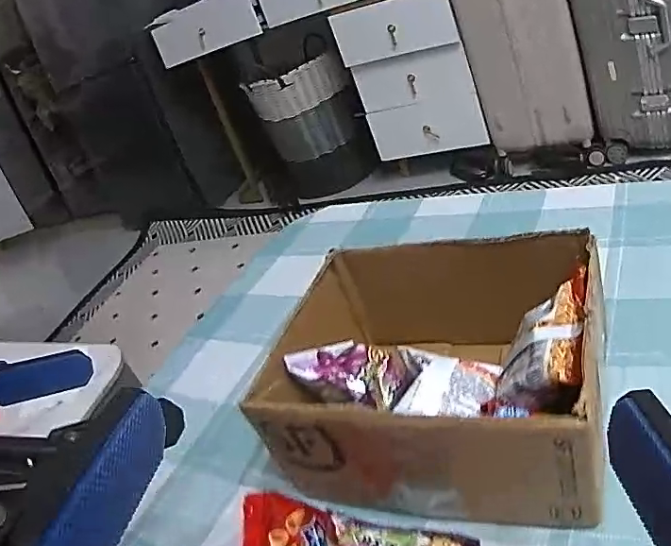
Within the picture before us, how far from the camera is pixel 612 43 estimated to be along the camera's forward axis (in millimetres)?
1364

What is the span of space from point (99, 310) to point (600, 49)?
1913mm

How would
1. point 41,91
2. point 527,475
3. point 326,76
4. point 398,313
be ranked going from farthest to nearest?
1. point 41,91
2. point 326,76
3. point 398,313
4. point 527,475

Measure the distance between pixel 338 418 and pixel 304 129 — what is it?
1.759 metres

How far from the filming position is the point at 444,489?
335mm

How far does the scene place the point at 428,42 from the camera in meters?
1.603

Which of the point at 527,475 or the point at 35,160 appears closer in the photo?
the point at 527,475

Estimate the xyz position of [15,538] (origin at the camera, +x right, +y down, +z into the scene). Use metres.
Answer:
(-0.046, 0.038, 0.067)

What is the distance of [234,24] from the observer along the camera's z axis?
1783 millimetres

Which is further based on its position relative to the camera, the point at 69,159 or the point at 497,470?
the point at 69,159

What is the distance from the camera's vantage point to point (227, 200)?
2.386m

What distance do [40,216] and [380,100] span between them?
7.502ft

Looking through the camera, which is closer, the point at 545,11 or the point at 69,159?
the point at 545,11

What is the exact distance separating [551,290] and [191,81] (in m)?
2.039

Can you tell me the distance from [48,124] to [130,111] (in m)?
0.719

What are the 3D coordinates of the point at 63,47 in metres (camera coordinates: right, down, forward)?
(-1.179, -0.932, 2.148)

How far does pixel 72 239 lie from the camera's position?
281.3 centimetres

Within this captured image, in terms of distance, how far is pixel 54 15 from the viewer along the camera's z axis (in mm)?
2056

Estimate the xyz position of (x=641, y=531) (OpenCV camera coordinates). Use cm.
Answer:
(18.2, 16.2, 29.4)

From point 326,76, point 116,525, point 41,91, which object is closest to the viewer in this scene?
point 116,525

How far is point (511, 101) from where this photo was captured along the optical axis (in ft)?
5.287

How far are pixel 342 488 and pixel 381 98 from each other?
1.588 meters

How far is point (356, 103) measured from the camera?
1992 millimetres
